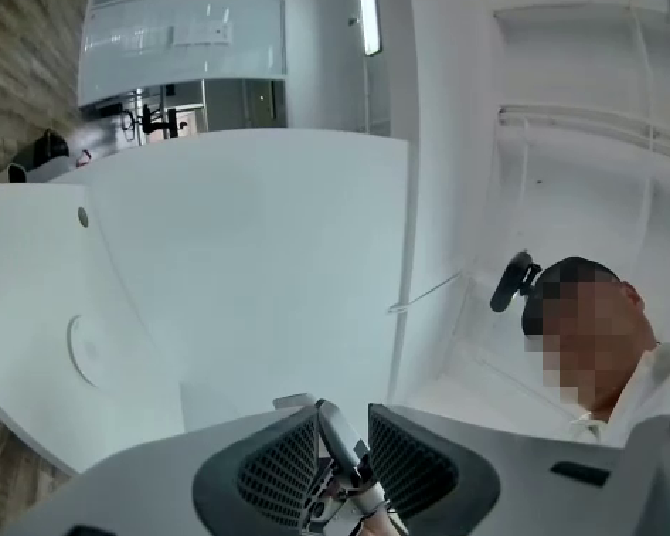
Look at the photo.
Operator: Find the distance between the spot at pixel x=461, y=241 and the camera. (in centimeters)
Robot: about 167.3 centimeters
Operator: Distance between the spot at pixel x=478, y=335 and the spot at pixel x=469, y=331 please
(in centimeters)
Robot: about 10.9 centimeters
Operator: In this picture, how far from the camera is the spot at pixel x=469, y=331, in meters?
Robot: about 2.111 meters
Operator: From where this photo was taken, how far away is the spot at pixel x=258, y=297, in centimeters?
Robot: about 89.6 centimeters
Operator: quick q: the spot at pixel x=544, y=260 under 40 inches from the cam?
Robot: no
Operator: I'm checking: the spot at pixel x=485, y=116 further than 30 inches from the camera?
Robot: yes
